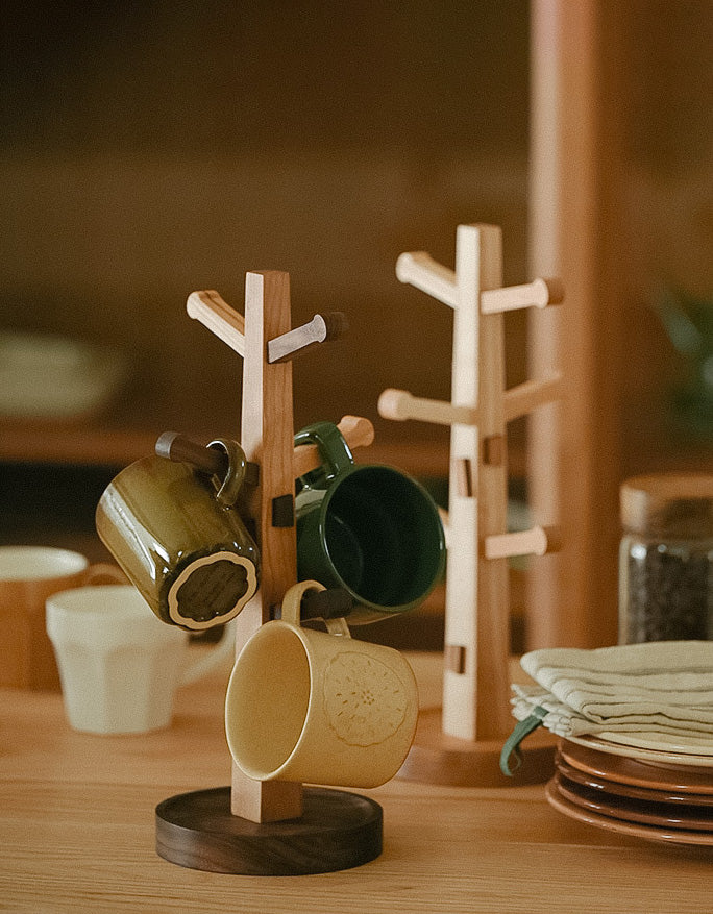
How far apart, point to point, are the wooden dowel peg @ x=423, y=409 and the tree-shaped wooden cup holder @ x=269, y=446?
Answer:
14.8 centimeters
Kindly provide the distance between the dark green mug @ x=366, y=530 and the yellow ceramic mug @ x=319, y=703.
Answer:
13.0 centimeters
Can u tell how long the tree-shaped wooden cup holder @ x=269, y=446 is
Answer:
30.9 centimeters
I'm curious how wide the dark green mug @ x=366, y=530 is.
Answer:
8.0 centimeters
Can you estimate how wide the yellow ceramic mug @ x=319, y=703 actually is?
Answer:
8.1 centimeters
